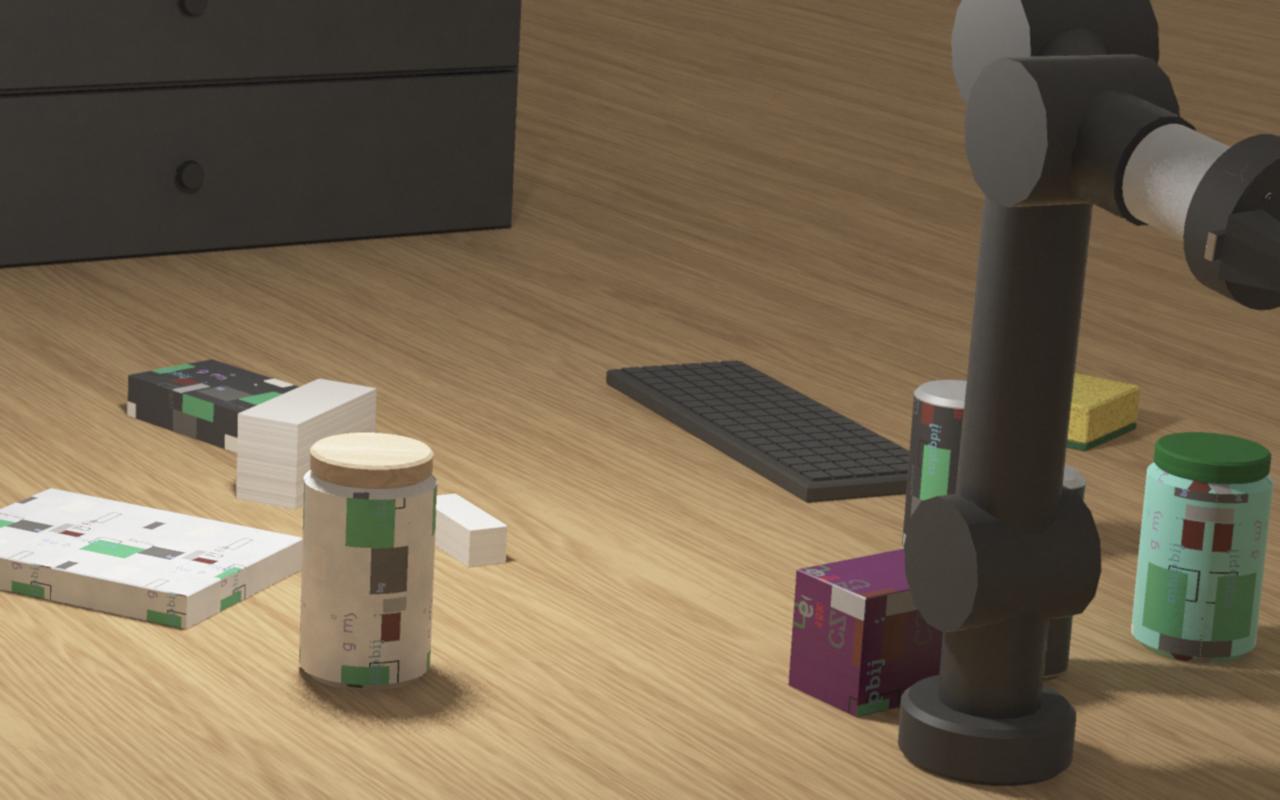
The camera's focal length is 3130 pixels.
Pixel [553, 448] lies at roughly 2.47 metres from the camera.
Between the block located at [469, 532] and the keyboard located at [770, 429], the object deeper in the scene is the keyboard.
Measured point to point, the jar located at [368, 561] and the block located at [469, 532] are 0.27 metres apart.
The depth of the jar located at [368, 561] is 1.90 metres.
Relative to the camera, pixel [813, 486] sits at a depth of 2.36 metres.
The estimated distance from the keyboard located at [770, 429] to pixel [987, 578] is 0.72 metres.
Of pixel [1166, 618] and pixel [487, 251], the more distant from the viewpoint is pixel [487, 251].
